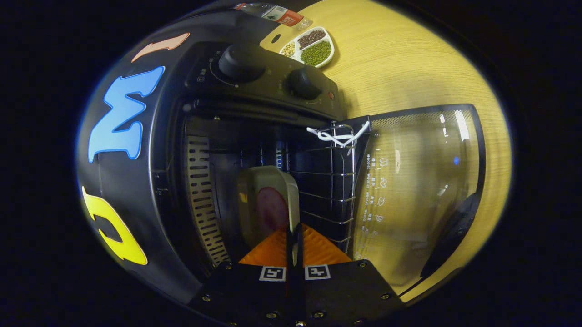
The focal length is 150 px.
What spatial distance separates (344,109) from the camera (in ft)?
0.578

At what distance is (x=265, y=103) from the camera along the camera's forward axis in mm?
97

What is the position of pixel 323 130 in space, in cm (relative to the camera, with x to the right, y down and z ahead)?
(3.2, -4.3, 14.3)

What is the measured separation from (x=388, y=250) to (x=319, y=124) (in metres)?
0.202

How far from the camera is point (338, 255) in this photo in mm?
78

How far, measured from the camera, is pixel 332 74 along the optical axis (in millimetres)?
178

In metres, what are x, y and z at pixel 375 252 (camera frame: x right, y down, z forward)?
(0.117, 0.136, 0.146)

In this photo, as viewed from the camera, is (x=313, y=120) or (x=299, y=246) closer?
(x=299, y=246)

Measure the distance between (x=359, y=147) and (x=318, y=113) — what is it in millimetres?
57

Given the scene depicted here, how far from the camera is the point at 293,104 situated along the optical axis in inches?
4.29

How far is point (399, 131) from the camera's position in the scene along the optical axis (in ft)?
0.404

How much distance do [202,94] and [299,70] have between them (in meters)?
0.083

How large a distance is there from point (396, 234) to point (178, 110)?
250 millimetres

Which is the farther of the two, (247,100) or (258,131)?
(258,131)

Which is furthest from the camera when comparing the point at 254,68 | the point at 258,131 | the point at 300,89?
the point at 258,131

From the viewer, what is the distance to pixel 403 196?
126 millimetres

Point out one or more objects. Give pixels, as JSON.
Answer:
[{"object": "black electric oven", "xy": [154, 154]}, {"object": "pale plate", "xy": [248, 200]}, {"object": "wooden table", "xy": [400, 68]}, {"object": "white tie", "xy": [338, 139]}, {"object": "wire rack", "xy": [327, 181]}]

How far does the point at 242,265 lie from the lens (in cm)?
6.2
